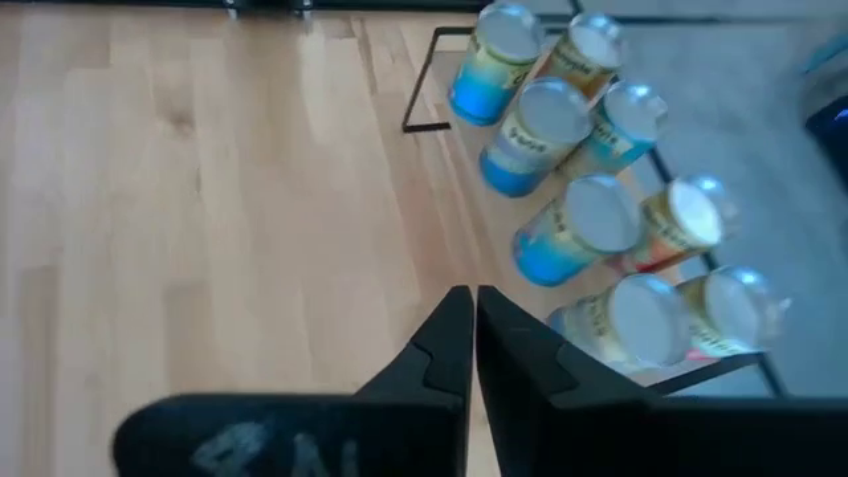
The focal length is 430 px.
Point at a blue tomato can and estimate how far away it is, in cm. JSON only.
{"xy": [505, 45], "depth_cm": 38.3}
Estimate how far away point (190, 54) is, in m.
0.583
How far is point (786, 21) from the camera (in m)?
2.646
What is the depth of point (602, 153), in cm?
40.5
